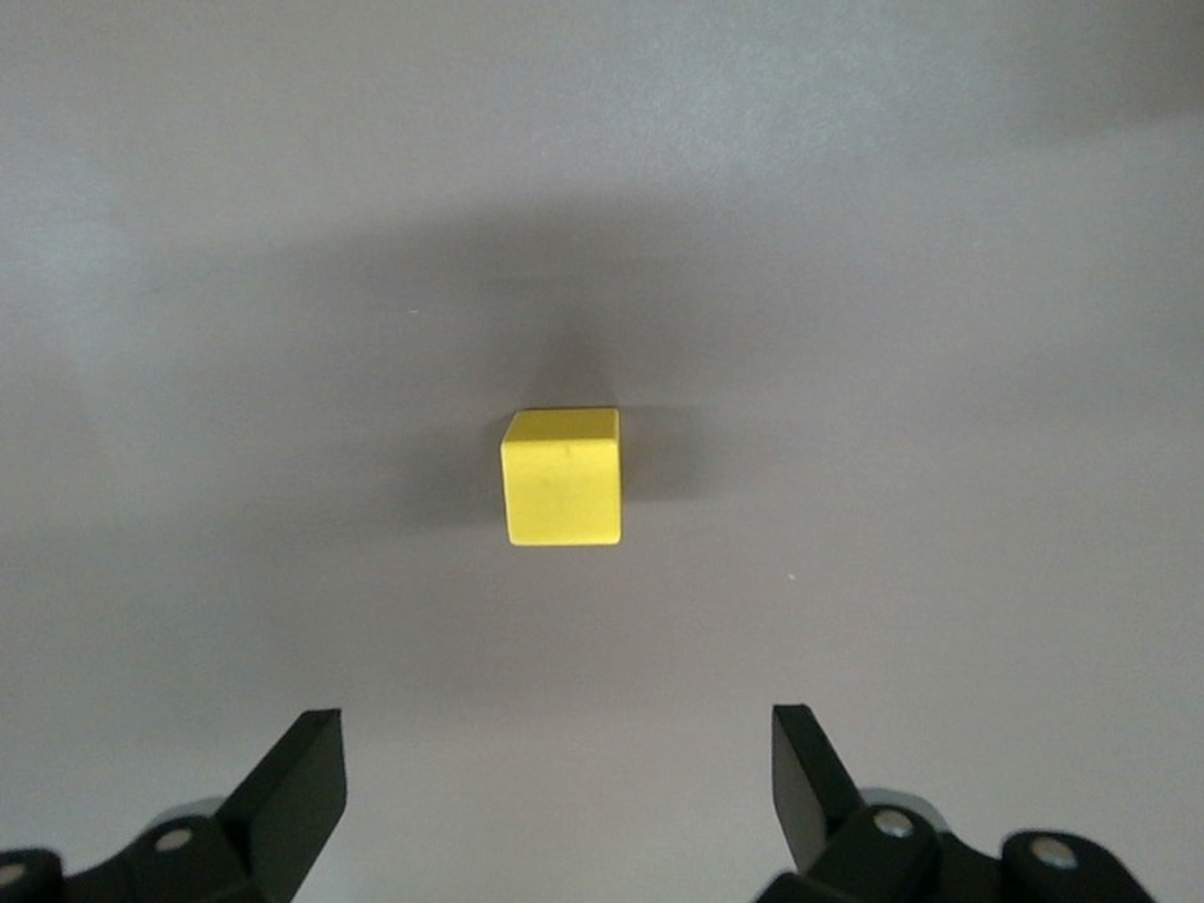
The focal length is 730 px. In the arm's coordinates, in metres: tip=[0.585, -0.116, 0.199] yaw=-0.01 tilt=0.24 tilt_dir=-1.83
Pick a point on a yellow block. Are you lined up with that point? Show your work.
Yellow block: at (557, 450)
Spot straight below the gripper: (599, 471)
Gap right in the image ≈ -0.017 m
Gap up in the image ≈ 0.009 m
Image right, in the arm's axes = (cos(yaw), sin(yaw)) = (cos(-0.01), sin(-0.01)) = (1.000, -0.010)
Image up, in the arm's axes = (-sin(yaw), cos(yaw)) = (0.010, 1.000)
Move = gap right × image right + gap up × image up = -0.017 × (1.000, -0.010) + 0.009 × (0.010, 1.000) = (-0.017, 0.009) m
Target = tip + move = (0.585, -0.116) + (-0.017, 0.009) = (0.568, -0.107) m
Distance to move = √((-0.017)² + 0.009²) = 0.019 m
Lined up (within 0.02 m)? 0.019 < 0.02, so yes
